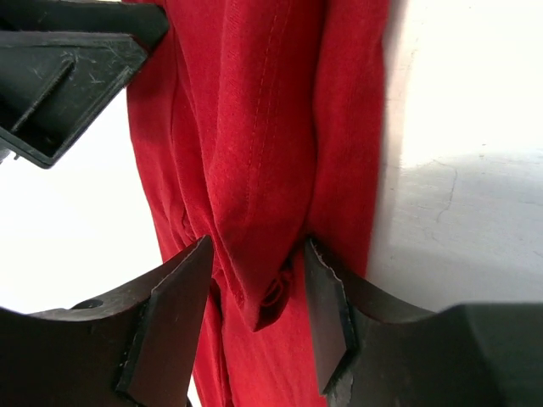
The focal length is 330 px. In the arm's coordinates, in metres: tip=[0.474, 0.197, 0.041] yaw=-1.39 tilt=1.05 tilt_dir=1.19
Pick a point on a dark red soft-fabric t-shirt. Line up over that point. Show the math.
Dark red soft-fabric t-shirt: at (255, 103)
Going straight down, the gripper lands at: (257, 245)
Offset right in the picture ≈ 0.010 m
Offset up in the picture ≈ 0.062 m
Picture right, in the arm's axes = (cos(yaw), sin(yaw)) = (cos(-1.39), sin(-1.39)) = (0.180, -0.984)
Picture up, in the arm's axes = (-sin(yaw), cos(yaw)) = (0.984, 0.180)
Move = offset right × picture right + offset up × picture up = 0.010 × (0.180, -0.984) + 0.062 × (0.984, 0.180) = (0.063, 0.001) m
New position = tip + move = (0.474, 0.197) + (0.063, 0.001) = (0.537, 0.198) m
Distance to move = √(0.063² + 0.001²) = 0.063 m
Lined up to begin with (within 0.02 m)? 0.063 ≥ 0.02, so no
